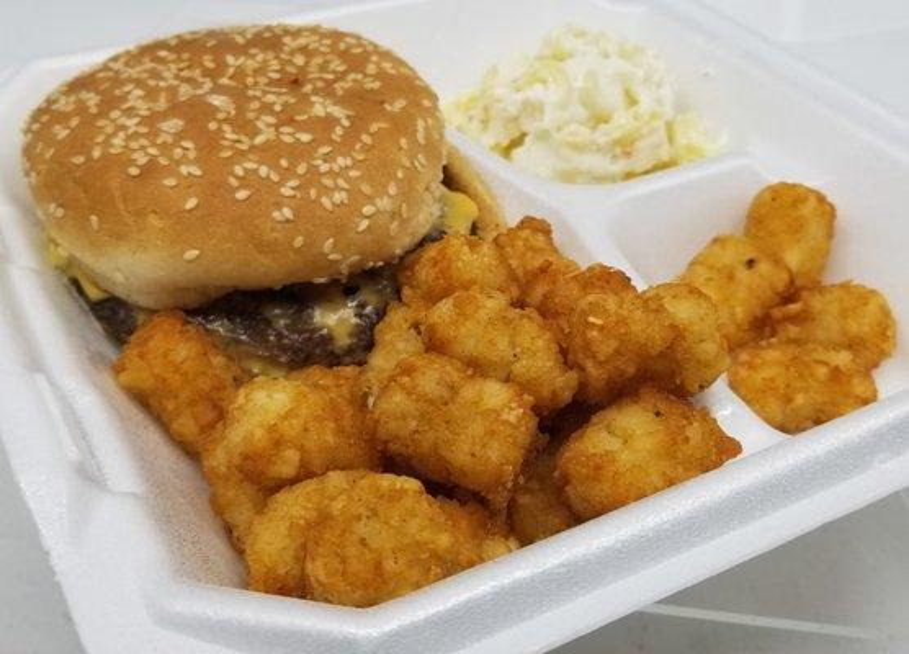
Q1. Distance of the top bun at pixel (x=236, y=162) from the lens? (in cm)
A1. 37.4 cm from the camera.

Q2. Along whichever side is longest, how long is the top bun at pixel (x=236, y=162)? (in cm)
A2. I'd put the top bun at pixel (x=236, y=162) at 10.3 cm.

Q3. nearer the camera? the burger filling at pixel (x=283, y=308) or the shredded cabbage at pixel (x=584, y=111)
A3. Looks like the burger filling.

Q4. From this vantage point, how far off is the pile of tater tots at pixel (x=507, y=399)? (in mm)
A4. It's 330 mm away.

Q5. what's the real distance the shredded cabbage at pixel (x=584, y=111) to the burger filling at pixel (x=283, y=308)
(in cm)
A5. Approximately 13.4 cm.

